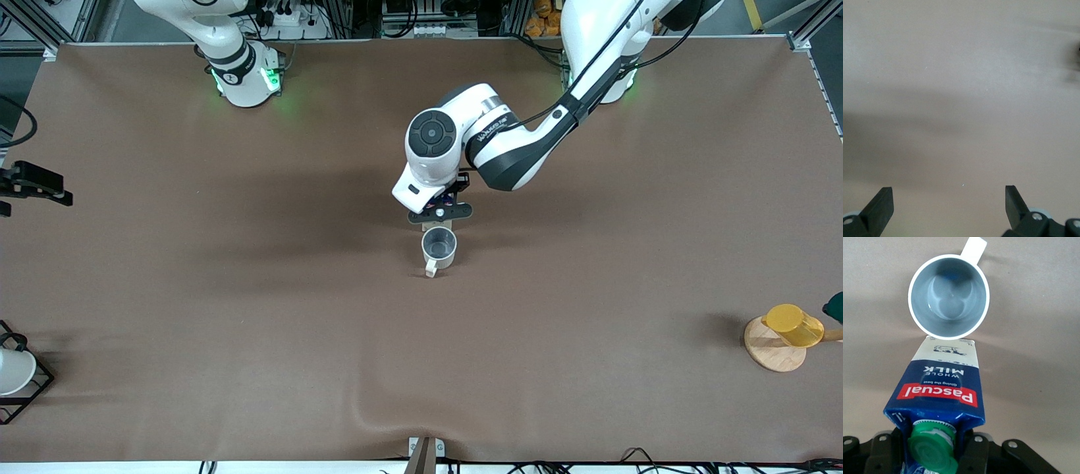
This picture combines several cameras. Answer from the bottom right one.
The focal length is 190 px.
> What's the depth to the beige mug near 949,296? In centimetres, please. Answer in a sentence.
From where the picture was taken, the beige mug near 949,296 is about 27.7 centimeters away.
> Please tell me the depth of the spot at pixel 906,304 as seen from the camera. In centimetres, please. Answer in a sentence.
The spot at pixel 906,304 is at a depth of 28.5 centimeters.
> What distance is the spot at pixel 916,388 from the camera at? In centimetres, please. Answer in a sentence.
From the look of it, the spot at pixel 916,388 is 13.2 centimeters from the camera.
